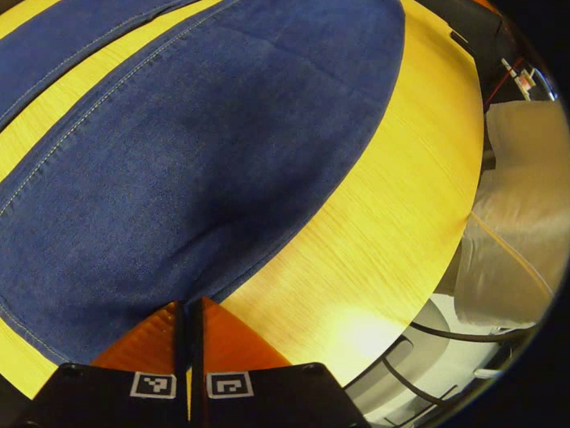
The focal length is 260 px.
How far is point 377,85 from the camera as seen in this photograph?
0.17 metres

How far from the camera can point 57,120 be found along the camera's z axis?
0.10 m

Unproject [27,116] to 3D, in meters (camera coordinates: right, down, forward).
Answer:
(-0.168, -0.078, 0.098)

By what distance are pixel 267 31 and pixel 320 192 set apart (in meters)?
0.15

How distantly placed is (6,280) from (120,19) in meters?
0.25

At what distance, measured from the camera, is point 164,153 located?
12.2cm

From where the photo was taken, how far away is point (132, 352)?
2.84 inches

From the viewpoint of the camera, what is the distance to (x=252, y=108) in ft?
0.46

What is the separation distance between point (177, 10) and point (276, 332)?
0.918ft

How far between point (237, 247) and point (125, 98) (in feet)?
0.39

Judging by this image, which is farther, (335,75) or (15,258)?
(335,75)

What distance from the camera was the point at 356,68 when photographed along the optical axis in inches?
6.68

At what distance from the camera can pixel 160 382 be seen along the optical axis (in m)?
0.06

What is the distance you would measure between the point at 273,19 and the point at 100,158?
0.19m

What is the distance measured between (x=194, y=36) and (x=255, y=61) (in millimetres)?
52

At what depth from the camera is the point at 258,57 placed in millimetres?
149

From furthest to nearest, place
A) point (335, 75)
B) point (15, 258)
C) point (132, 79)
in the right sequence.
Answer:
1. point (335, 75)
2. point (132, 79)
3. point (15, 258)

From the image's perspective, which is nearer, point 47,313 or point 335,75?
point 47,313

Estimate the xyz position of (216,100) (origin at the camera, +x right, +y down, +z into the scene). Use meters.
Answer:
(-0.036, -0.075, 0.134)

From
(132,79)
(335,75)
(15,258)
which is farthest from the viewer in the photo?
(335,75)

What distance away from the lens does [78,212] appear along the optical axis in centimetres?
10.3

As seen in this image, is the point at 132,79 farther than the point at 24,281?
Yes

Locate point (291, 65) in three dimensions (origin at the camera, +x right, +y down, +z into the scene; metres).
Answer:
(0.014, -0.113, 0.154)
